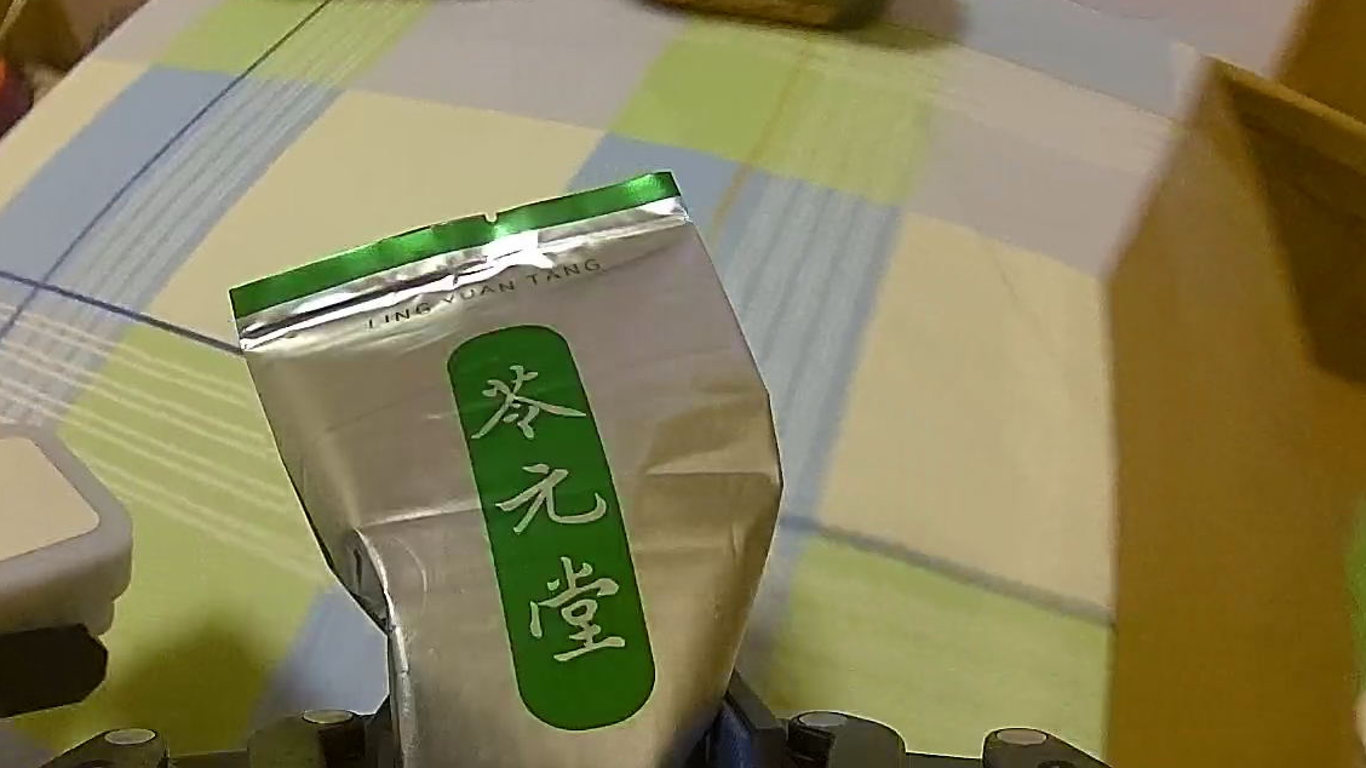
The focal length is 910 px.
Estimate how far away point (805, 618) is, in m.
0.279
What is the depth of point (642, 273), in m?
0.133
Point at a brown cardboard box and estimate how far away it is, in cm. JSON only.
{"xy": [1326, 316], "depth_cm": 30.0}
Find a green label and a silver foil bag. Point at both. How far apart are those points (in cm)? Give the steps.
Green label: pixel (566, 578), depth ≈ 10.9 cm
Silver foil bag: pixel (518, 414), depth ≈ 11.6 cm
Gap in the image plane ≈ 2.1 cm
Depth gap = 11.6 − 10.9 = 0.7 cm
Total distance = √(gap in the image plane² + depth gap²) = √(2.1² + 0.7²) = 2.2 cm
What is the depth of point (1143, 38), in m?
0.477
